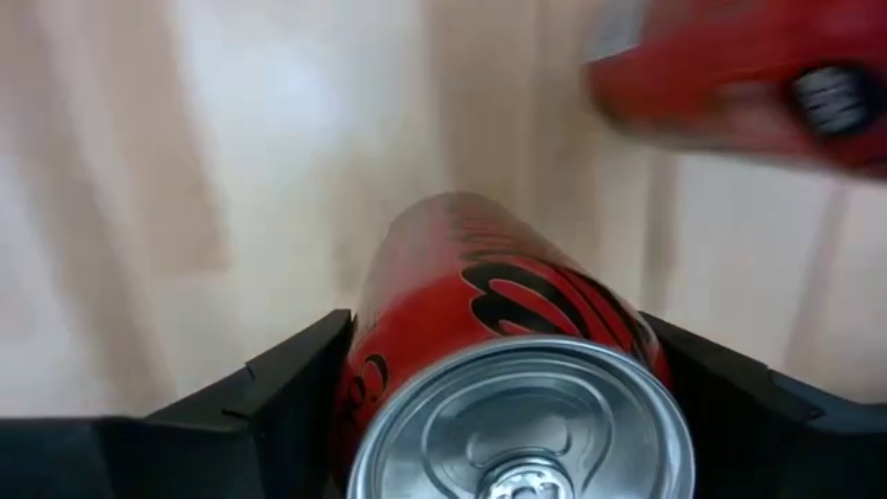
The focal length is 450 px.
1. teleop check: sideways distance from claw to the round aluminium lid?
right 0.006 m
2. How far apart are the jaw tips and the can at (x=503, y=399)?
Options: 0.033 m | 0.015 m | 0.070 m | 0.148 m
0.033 m
